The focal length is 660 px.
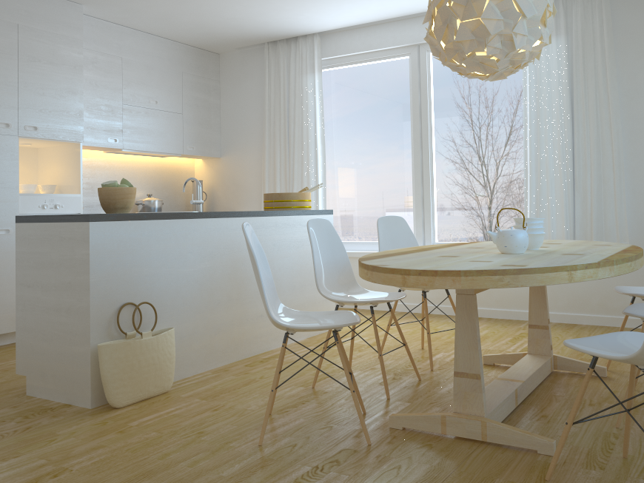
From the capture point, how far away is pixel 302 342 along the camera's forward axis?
477 centimetres

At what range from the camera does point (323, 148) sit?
6434 millimetres

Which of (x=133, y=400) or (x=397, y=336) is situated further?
(x=397, y=336)

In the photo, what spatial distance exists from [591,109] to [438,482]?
3.74 m

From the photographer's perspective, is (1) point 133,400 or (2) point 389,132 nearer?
(1) point 133,400

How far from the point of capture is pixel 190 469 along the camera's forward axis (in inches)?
97.7

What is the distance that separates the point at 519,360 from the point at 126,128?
405 cm

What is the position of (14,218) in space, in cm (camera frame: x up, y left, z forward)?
(17, 228, 480)

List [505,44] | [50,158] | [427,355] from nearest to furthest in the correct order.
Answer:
[505,44] → [427,355] → [50,158]

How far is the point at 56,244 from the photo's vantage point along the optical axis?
3.34 m

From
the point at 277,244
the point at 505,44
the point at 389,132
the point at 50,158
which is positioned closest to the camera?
the point at 505,44

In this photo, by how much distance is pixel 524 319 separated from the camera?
5542mm

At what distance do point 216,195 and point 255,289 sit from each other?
3.03 m

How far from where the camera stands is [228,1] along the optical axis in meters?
5.28

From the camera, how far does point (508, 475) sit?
2389 millimetres

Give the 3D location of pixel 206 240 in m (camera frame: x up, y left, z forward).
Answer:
(0.01, 0.69, 3.95)

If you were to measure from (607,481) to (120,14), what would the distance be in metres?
5.07

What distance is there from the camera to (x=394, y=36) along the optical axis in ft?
19.7

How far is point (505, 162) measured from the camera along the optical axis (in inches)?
222

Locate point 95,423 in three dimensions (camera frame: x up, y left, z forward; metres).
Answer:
(-0.82, 1.03, 3.02)

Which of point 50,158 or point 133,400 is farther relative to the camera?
point 50,158

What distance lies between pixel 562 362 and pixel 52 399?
2.76 m

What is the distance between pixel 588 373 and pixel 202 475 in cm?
139
